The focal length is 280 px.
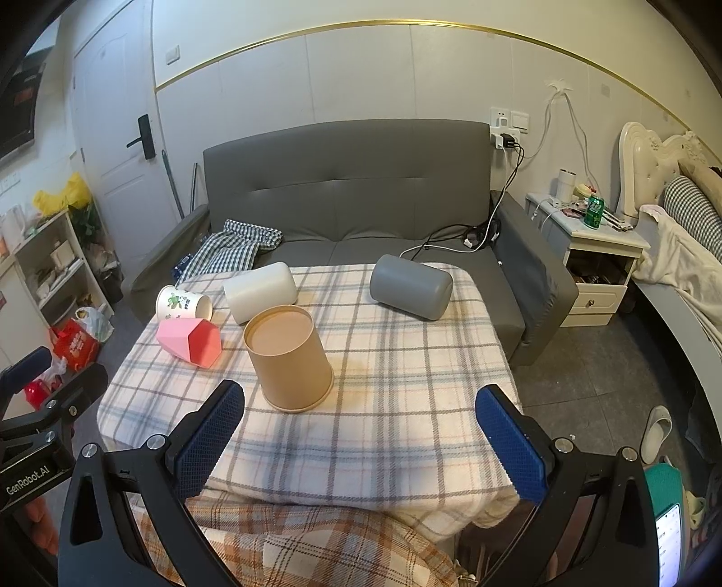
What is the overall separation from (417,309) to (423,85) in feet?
3.044

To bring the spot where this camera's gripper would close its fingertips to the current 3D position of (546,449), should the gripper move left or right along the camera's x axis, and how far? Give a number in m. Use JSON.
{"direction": "right", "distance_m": 0.053}

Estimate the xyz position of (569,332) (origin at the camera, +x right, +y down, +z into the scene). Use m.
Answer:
(0.910, 0.127, 0.963)

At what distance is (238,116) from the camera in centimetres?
89.3

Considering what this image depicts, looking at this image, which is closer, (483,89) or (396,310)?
(396,310)

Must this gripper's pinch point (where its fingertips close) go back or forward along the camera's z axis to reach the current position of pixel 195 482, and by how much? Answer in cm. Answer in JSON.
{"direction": "back", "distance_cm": 7.0}

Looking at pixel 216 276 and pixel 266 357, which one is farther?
pixel 216 276

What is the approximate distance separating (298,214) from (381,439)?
936 millimetres

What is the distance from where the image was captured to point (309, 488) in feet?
0.700

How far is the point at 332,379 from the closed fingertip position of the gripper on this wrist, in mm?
189

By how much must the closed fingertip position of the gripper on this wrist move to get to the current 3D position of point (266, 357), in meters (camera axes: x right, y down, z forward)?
(-0.086, 0.013, 0.108)

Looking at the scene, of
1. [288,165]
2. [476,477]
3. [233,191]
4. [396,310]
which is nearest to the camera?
[476,477]

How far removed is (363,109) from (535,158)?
28.95 inches

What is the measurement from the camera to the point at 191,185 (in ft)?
3.605

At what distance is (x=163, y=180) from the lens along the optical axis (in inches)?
42.94

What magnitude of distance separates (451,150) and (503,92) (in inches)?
14.80

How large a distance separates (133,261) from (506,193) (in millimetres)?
2246

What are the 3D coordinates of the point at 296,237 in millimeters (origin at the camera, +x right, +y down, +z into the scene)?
(-256, -260, 1061)

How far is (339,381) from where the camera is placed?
31.6 centimetres

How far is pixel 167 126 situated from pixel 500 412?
1563mm

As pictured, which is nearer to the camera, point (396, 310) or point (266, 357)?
point (266, 357)

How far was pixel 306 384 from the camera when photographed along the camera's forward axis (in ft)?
0.874

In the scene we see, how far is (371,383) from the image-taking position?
0.310 metres

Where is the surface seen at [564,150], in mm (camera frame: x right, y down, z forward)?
(878, -660, 823)

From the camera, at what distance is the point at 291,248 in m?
1.012

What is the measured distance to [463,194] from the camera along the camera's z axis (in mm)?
906

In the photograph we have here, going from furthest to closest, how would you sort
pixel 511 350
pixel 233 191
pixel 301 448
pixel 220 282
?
pixel 233 191, pixel 511 350, pixel 220 282, pixel 301 448
